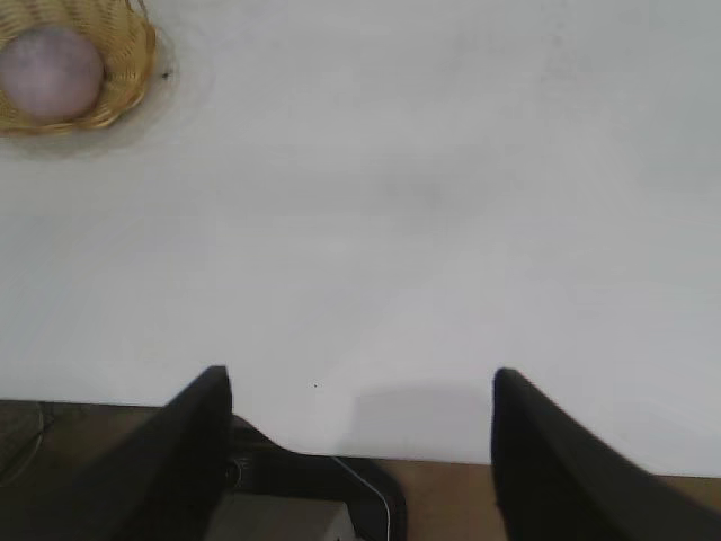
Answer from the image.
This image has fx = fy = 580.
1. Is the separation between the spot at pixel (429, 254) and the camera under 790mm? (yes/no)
Yes
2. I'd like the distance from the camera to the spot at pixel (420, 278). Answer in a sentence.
The camera sees the spot at pixel (420, 278) at a depth of 366mm.
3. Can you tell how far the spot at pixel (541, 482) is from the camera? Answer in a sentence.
The distance from the camera to the spot at pixel (541, 482) comes out to 95mm.
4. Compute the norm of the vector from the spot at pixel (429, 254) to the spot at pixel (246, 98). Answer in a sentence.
The 3D distance between the spot at pixel (429, 254) and the spot at pixel (246, 98) comes to 174mm.
